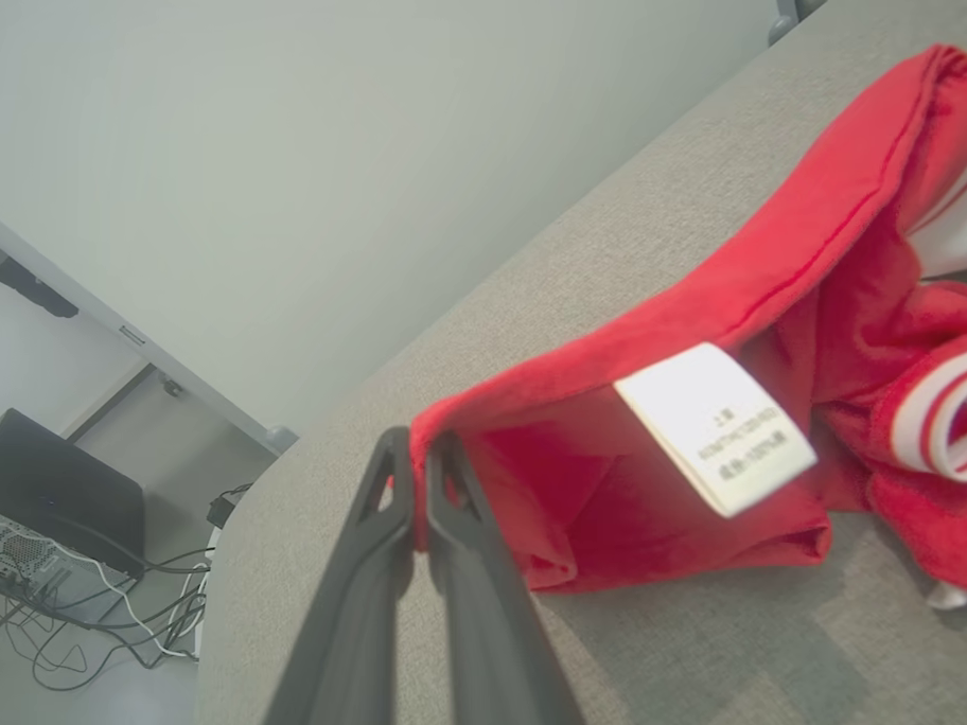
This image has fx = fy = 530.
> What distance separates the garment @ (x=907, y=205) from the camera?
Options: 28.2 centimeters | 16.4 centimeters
16.4 centimeters
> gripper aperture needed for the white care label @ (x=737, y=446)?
2.9 centimeters
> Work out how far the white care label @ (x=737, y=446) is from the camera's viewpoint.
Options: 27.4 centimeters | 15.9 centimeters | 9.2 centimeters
9.2 centimeters
